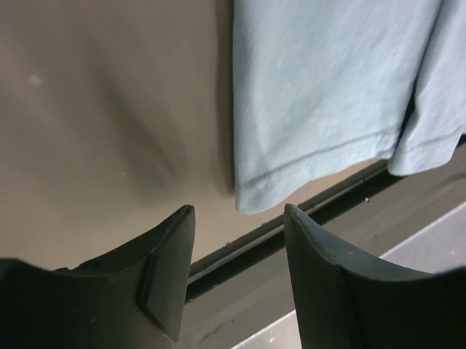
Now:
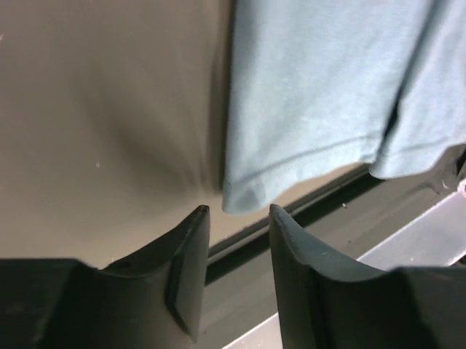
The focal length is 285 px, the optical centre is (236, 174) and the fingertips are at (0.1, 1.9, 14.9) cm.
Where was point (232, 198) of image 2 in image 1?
[243, 199]
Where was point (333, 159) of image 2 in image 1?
[346, 157]
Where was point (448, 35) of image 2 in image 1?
[463, 24]
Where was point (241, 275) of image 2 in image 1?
[264, 269]
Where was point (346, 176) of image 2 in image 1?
[369, 169]
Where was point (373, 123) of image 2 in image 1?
[386, 119]
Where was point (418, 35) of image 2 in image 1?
[428, 28]
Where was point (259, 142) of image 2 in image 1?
[266, 145]
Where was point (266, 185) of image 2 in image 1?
[277, 185]
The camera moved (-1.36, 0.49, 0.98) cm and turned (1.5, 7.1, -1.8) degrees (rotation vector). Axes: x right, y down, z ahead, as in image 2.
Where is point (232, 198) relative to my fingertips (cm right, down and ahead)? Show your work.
Match in image 1: (243, 199)
Lens distortion: small
Corrected for the turn = (243, 199) rotated by (-1.5, -7.1, 1.8) degrees = (207, 206)
Disparity in x = 207 − 232 = -25 px
Pixels from centre = 207 − 236 = -29 px
Depth = (focal length × move right − pixels from centre × move ahead) / disparity = (285 × (-1.36) − (-29) × 0.98) / (-25) = (-387.6 − (-28.42)) / (-25) = -359.18 / (-25) = 14.4 cm
Right of the camera = (x − centre x) × depth / focal length = (232 − 236) × 14.4 / 285 = -0.2 cm
Down from the camera = (y − centre y) × depth / focal length = (198 − 174) × 14.4 / 285 = 1.2 cm
From the fingertips = (right, down, depth) − fingertips = (-0.2, 1.2, 14.4) − (0.1, 1.9, 14.9) = (-0.3, -0.7, -0.5) cm
Between the fingers? yes
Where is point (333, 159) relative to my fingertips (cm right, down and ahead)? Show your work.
Match in image 1: (346, 157)
Lens distortion: small
Corrected for the turn = (346, 157) rotated by (-1.5, -7.1, 1.8) degrees = (307, 168)
Disparity in x = 307 − 333 = -26 px
Pixels from centre = 307 − 236 = 71 px
Depth = (focal length × move right − pixels from centre × move ahead) / disparity = (285 × (-1.36) − 71 × 0.98) / (-26) = (-387.6 − 69.58) / (-26) = -457.18 / (-26) = 17.6 cm
Right of the camera = (x − centre x) × depth / focal length = (333 − 236) × 17.6 / 285 = 6.0 cm
Down from the camera = (y − centre y) × depth / focal length = (159 − 174) × 17.6 / 285 = -0.9 cm
From the fingertips = (right, down, depth) − fingertips = (6.0, -0.9, 17.6) − (0.1, 1.9, 14.9) = (5.9, -2.8, 2.7) cm
Between the fingers? no
